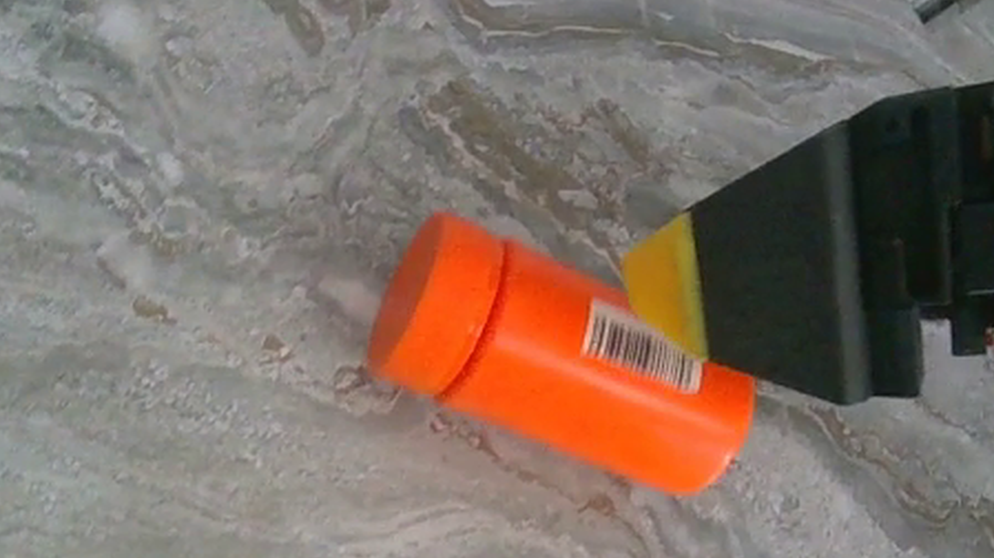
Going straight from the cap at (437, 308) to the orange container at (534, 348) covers 2.9 cm.
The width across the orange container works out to 4.9 cm.
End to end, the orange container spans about 11.4 cm.
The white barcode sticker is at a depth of 24.6 cm.
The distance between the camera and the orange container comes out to 23.6 cm.
